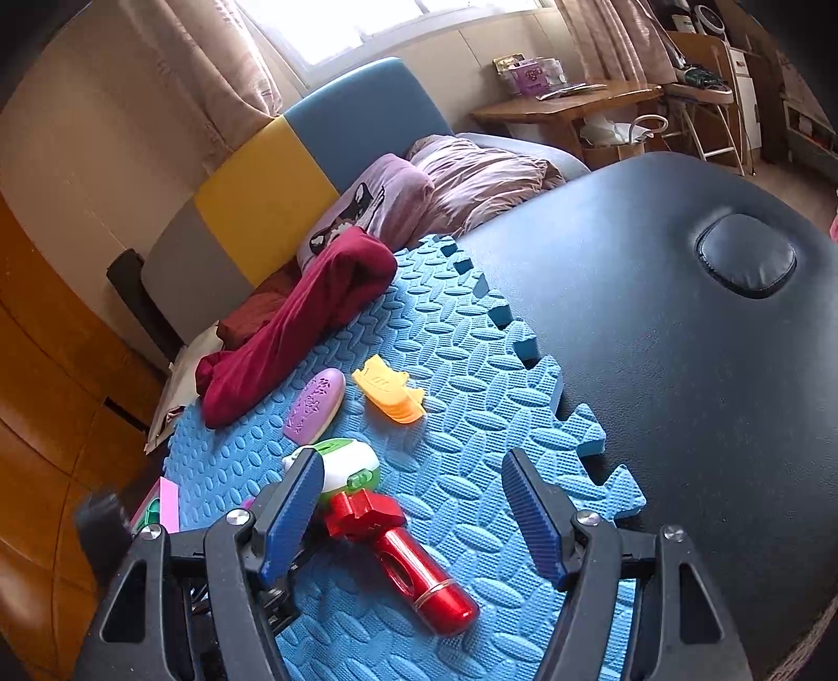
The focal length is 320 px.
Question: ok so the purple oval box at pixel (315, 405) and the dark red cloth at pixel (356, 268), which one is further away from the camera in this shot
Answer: the dark red cloth

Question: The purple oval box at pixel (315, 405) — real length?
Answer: about 7.1 cm

